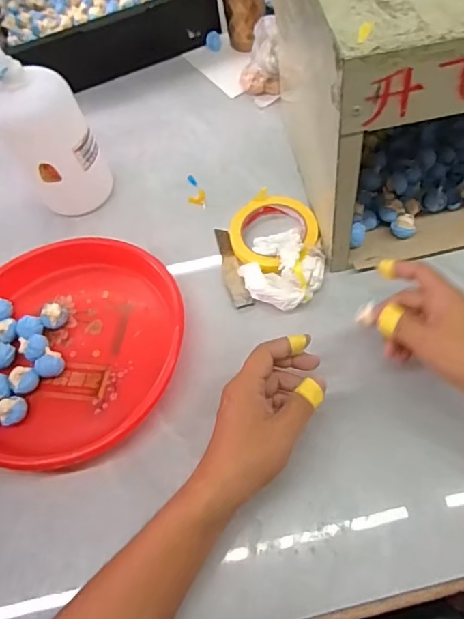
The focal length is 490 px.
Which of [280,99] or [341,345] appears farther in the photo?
[280,99]

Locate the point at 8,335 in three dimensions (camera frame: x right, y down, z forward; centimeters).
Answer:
(-23.8, 2.4, 56.4)

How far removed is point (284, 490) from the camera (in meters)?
0.475

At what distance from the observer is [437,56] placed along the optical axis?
32.9cm

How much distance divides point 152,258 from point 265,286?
5.20 inches

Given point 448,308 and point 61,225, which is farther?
point 61,225

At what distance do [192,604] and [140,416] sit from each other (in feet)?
0.530

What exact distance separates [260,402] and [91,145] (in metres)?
0.374

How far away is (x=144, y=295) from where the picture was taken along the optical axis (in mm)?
573

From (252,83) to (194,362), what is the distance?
42.5cm

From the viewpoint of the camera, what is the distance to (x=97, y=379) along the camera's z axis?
1.795 feet

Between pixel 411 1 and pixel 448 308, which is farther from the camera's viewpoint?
pixel 448 308

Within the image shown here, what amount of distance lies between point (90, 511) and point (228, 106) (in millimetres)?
557

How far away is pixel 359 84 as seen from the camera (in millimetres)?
345

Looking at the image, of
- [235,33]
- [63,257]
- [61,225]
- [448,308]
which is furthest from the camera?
[235,33]

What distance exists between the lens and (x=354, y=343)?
0.530m

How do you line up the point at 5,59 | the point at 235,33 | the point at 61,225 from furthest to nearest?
1. the point at 235,33
2. the point at 61,225
3. the point at 5,59

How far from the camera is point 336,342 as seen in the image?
0.532 metres

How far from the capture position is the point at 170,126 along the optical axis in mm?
715

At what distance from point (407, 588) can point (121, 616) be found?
231mm

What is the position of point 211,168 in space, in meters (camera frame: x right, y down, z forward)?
(-0.026, -0.197, 0.671)

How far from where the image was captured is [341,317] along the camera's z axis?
1.771 ft

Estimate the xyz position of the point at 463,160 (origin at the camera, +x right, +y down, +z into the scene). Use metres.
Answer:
(0.287, -0.186, 0.574)
